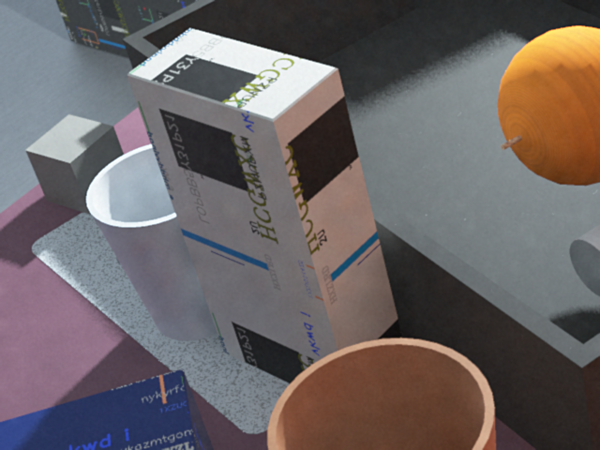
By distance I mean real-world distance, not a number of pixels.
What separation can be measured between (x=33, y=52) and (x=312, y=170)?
6.067ft

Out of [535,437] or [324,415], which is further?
[535,437]

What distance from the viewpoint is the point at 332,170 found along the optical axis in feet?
1.79

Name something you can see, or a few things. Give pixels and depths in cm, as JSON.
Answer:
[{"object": "box", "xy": [267, 199], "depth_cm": 54.7}]

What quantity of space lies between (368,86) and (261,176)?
11.29 inches

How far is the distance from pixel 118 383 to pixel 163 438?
144 mm

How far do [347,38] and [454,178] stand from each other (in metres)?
0.17

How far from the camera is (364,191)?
565 mm

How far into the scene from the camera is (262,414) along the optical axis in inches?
24.47

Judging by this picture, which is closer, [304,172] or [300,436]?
[300,436]

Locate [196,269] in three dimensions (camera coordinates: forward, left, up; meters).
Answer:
(0.627, 0.048, -0.021)

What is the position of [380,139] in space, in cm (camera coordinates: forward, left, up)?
(76.8, -4.5, 4.9)

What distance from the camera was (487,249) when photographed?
0.67 metres

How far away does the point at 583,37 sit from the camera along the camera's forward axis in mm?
589

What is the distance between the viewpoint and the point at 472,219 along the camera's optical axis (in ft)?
2.28

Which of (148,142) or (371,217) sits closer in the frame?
(371,217)

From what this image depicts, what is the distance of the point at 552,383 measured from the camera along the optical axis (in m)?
0.53

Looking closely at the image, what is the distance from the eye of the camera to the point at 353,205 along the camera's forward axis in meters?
0.56
